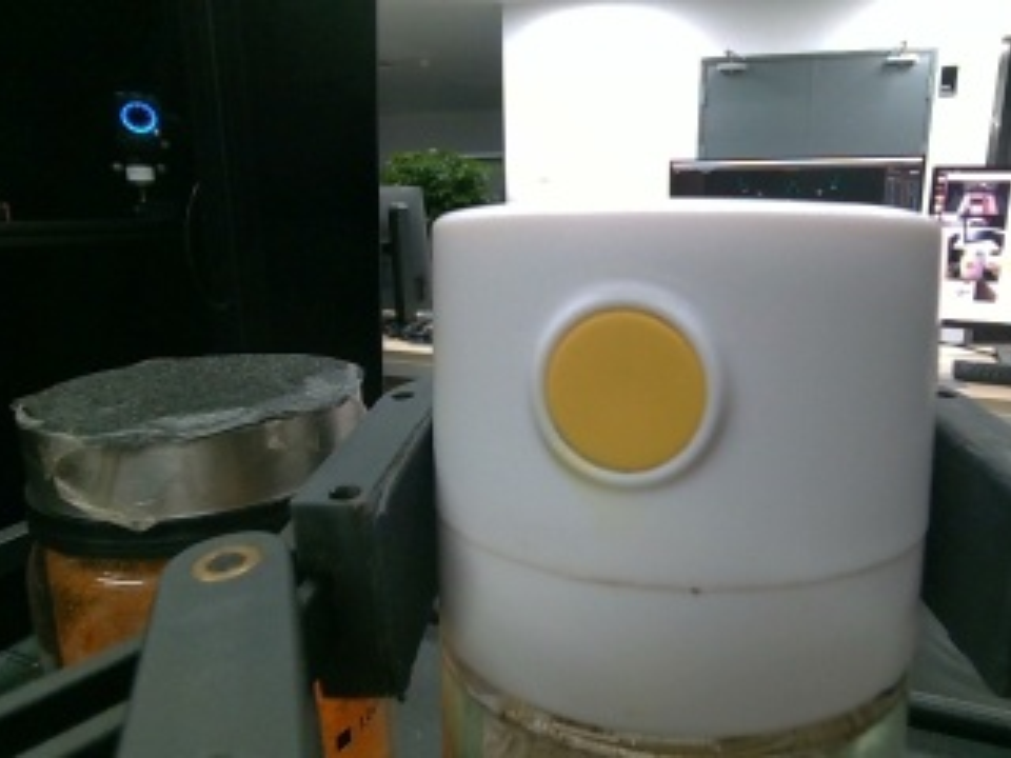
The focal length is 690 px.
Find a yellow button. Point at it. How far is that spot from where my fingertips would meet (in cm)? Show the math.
Where the fingertips would meet: at (659, 431), depth ≈ 11.2 cm
Yellow button: at (627, 386), depth ≈ 6.1 cm
Forward = object depth − fingertip depth = 6.1 − 11.2 = -5.1 cm
Right of the fingertips ≈ -0.7 cm
Down from the fingertips ≈ -0.8 cm
Distance = √(forward² + right² + down²) = √((-5.1)² + (-0.7)² + (-0.8)²) = 5.2 cm
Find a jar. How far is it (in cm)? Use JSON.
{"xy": [175, 446], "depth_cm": 11.0}
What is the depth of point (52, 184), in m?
1.181
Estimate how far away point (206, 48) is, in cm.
129.4
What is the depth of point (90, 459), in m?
0.108
